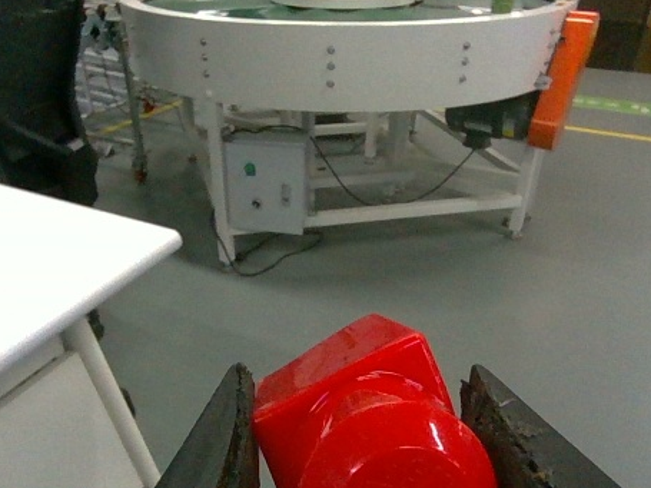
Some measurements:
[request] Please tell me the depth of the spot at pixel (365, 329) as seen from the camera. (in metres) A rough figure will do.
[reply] 0.10 m
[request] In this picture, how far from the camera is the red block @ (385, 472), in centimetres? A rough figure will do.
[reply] 7 cm
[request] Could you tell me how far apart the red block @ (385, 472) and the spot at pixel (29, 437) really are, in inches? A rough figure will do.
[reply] 30 in
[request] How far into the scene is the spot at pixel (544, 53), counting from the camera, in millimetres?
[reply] 1875 mm
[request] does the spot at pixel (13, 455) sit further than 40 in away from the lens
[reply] No
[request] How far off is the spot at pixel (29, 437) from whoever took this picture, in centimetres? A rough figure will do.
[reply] 70 cm
